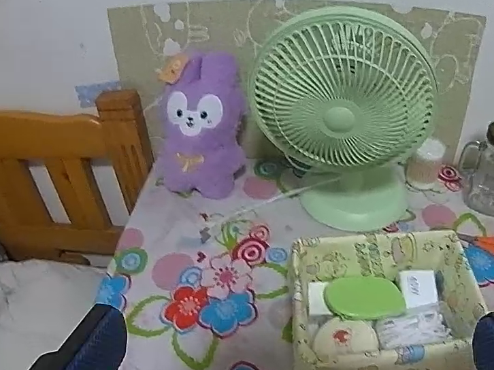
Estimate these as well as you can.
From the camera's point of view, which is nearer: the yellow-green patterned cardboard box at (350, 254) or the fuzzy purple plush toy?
yellow-green patterned cardboard box
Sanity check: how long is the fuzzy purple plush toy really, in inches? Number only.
8.6
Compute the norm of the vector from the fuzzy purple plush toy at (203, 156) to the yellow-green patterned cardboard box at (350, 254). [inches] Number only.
10.9
